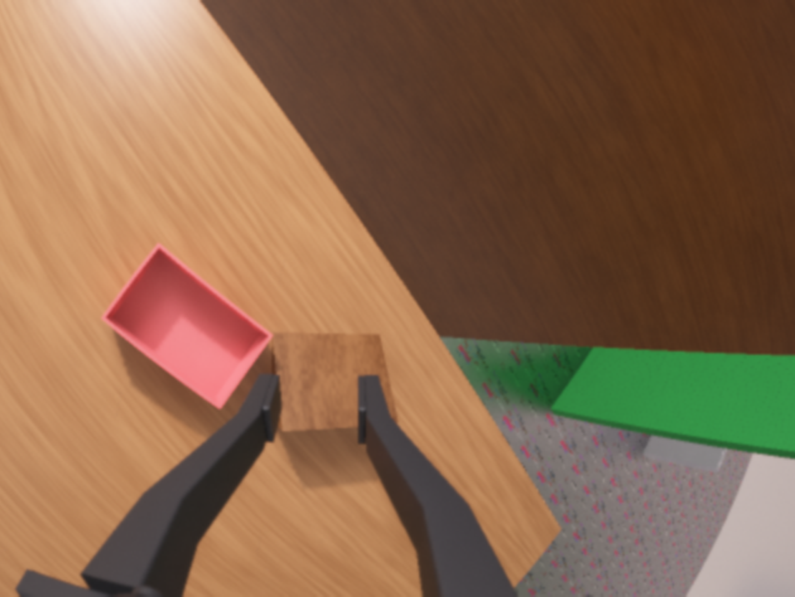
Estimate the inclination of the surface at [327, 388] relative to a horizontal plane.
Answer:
29 degrees
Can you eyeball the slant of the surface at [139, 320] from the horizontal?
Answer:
0 degrees
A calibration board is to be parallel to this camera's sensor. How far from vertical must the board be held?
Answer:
61 degrees
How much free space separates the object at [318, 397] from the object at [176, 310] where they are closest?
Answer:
0.6 cm
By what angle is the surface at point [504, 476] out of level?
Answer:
0 degrees
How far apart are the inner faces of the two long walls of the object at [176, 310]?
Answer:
5.8 cm
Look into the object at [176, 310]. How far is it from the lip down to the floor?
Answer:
2.9 cm
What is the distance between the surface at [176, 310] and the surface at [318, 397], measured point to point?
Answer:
11.9 cm
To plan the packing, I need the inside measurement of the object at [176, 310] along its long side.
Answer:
9.4 cm
